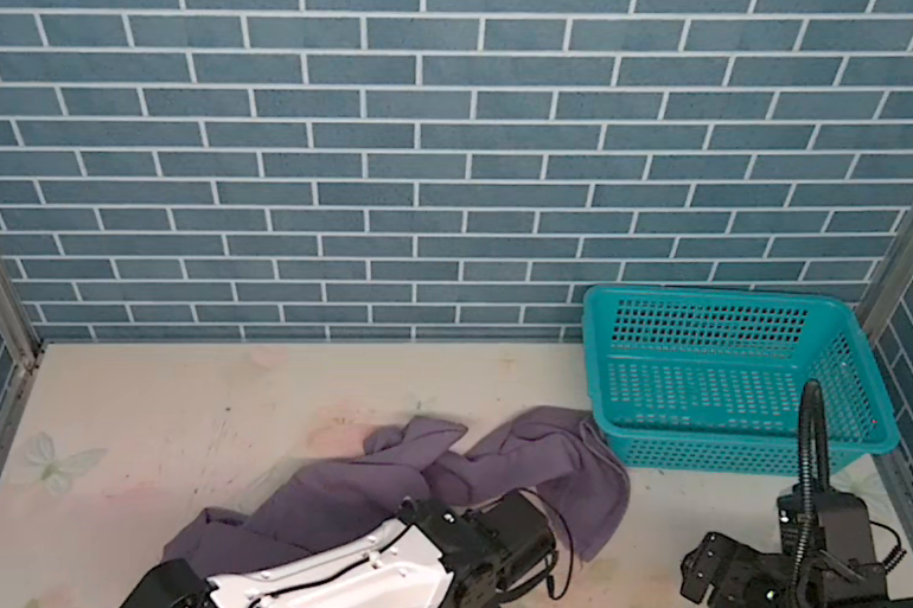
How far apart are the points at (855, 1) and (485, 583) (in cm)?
73.0
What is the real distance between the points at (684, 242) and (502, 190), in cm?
25.8
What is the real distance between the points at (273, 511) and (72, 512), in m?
0.275
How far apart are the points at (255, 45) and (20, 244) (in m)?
0.428
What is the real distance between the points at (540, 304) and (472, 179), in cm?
22.7
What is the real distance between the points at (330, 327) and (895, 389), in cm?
78.7
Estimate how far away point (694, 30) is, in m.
0.924
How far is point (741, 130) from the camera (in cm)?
101.7
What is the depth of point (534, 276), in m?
1.185
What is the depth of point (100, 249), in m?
1.141
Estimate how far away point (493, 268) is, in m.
1.164
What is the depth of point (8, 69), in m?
0.953
